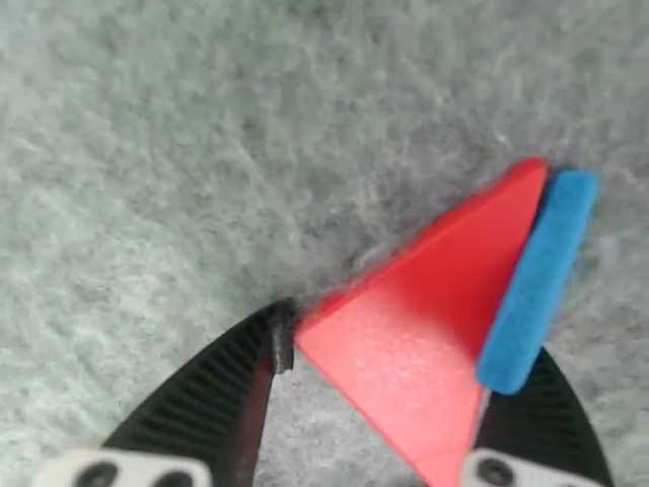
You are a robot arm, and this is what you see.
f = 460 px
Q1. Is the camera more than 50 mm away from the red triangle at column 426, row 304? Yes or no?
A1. Yes.

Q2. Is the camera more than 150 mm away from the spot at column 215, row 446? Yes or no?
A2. No.

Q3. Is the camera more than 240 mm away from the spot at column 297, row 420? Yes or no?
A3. No.

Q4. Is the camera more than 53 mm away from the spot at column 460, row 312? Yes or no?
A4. Yes.

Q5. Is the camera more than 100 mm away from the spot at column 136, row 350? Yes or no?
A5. Yes.

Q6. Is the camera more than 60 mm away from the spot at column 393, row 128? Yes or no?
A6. Yes.

